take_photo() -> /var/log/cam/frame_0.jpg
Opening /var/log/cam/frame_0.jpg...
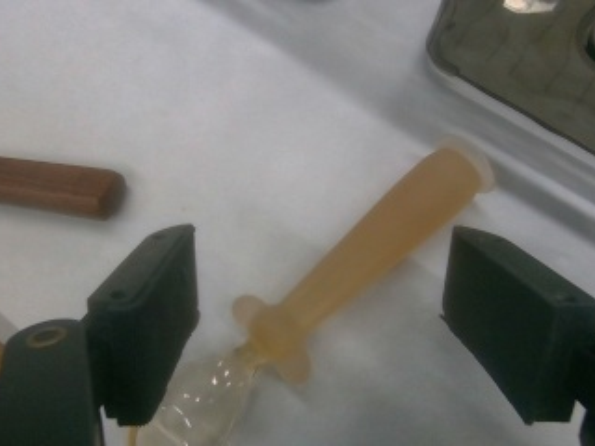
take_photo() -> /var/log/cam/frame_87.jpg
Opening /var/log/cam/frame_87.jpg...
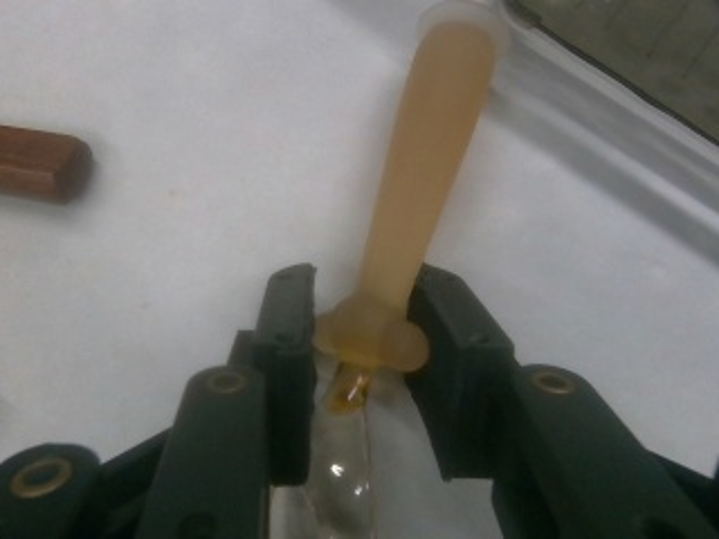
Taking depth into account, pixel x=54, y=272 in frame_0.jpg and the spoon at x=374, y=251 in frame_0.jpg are 0.100 metres apart.
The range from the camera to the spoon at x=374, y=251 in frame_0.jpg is 0.113 metres.
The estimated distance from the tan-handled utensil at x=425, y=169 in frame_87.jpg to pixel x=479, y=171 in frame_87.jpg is 0.041 metres.
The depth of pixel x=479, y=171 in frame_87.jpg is 0.121 metres.
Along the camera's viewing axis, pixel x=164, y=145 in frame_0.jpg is 0.135 metres out.
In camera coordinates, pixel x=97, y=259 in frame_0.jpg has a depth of 0.127 metres.
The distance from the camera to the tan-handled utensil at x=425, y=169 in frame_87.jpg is 0.084 metres.
